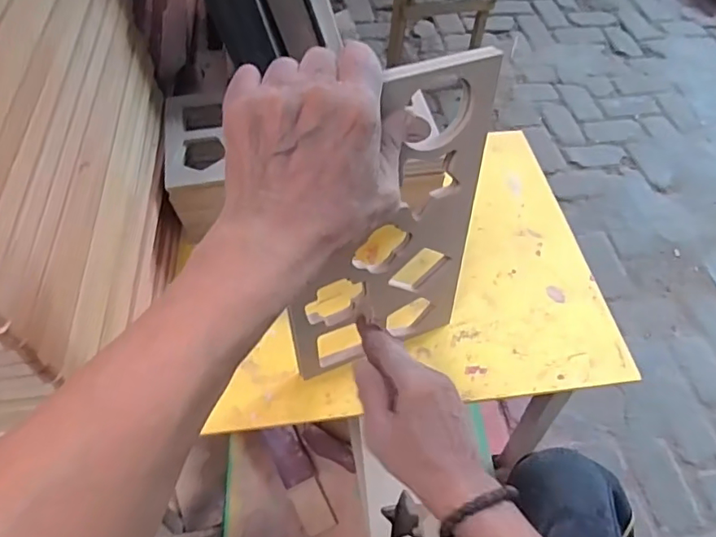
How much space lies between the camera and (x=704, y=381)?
1.157 metres

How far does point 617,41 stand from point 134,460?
2363 mm

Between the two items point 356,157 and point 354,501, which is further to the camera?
point 354,501

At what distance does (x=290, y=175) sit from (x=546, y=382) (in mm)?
362

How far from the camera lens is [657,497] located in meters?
0.994

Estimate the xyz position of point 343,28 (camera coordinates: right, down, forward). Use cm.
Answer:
(-2.8, -49.2, 110.5)

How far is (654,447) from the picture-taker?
1.049 m

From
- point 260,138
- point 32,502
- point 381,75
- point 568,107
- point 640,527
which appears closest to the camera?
point 32,502

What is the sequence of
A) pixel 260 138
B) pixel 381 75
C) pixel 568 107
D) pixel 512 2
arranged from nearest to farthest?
pixel 260 138 < pixel 381 75 < pixel 568 107 < pixel 512 2

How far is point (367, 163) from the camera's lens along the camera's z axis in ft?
0.957

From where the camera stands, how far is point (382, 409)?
15.85 inches

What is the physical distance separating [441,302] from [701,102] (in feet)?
5.934

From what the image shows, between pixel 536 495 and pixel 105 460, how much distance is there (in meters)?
0.436

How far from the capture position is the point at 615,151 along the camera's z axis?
1.629 meters

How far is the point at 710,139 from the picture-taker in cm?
166.4

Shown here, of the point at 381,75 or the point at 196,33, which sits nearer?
the point at 381,75

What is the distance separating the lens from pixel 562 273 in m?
0.603

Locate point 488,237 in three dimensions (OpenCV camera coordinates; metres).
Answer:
(0.159, -0.037, 0.643)

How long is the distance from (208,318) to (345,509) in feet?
2.079

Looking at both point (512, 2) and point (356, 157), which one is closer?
point (356, 157)

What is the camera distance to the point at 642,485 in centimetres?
101.0

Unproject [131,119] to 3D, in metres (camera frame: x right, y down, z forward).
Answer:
(-0.214, -0.141, 0.521)

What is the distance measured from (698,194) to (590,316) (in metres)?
1.226
